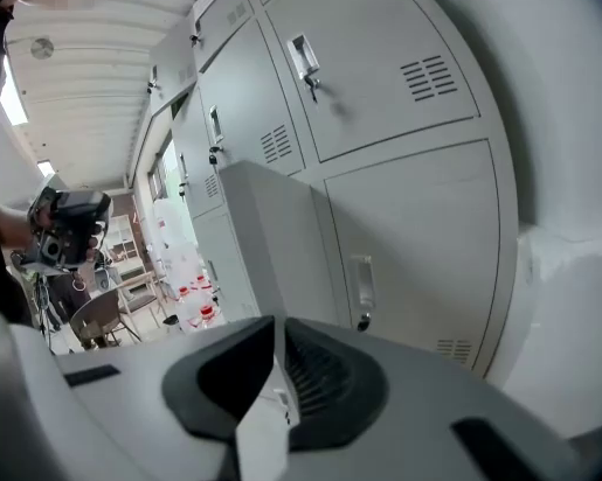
[INFO] far object the surface at (387, 346) vs the surface at (365, 239): the surface at (365, 239)
[INFO] far object the surface at (351, 134) vs the surface at (253, 77): the surface at (253, 77)
[INFO] far object the surface at (202, 214) vs the surface at (403, 334): the surface at (202, 214)
[INFO] the surface at (258, 76) z distance from camera: 0.293 meters
